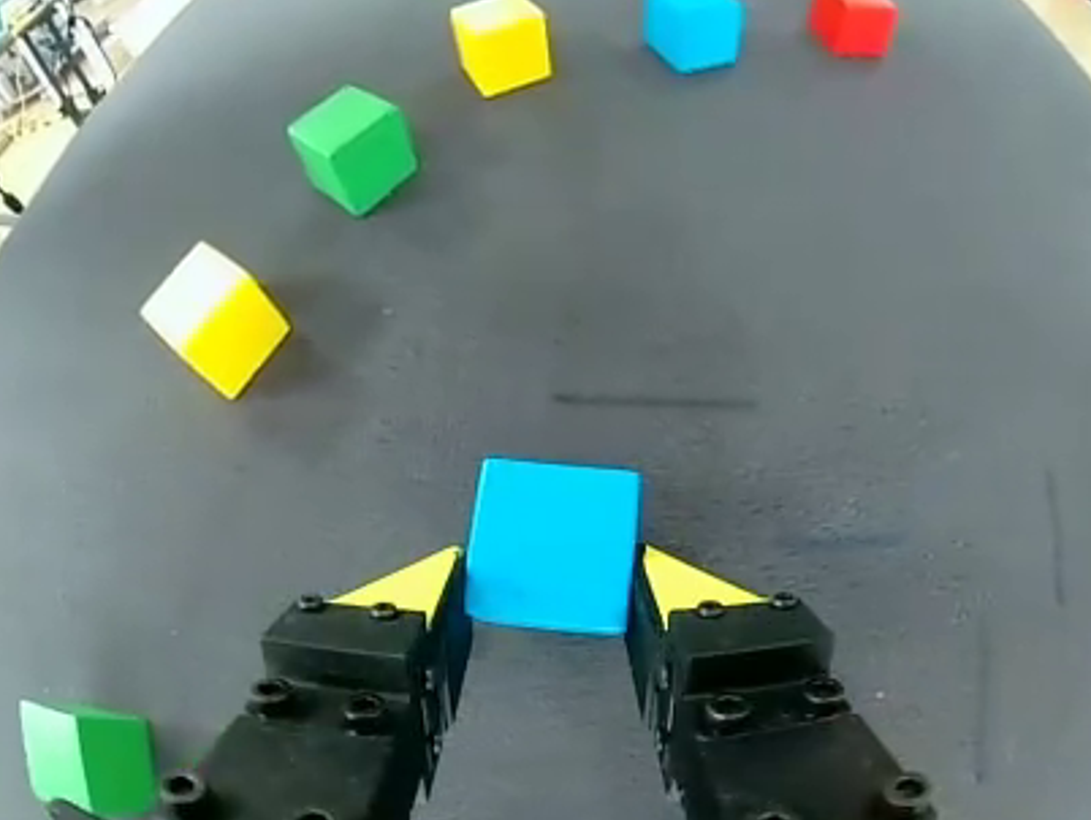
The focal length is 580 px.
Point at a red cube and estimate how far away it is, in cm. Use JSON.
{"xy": [856, 14], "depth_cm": 20.5}
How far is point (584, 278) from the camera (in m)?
0.169
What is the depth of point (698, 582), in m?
0.087
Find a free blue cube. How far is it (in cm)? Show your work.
Pixel: (554, 528)
Opposite edges: (471, 537), (633, 555)
Size in pixels = sqrt((633 - 471)^2 + (555 - 537)^2) = 163 px
Real size ≈ 2.9 cm
Depth = focal length * real size / size in pixels = 580 * 2.9 / 163 = 10.3 cm
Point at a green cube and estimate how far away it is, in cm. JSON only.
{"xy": [354, 137], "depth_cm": 16.6}
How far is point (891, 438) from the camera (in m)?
0.137
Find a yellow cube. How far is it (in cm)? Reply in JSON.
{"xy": [210, 310], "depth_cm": 13.5}
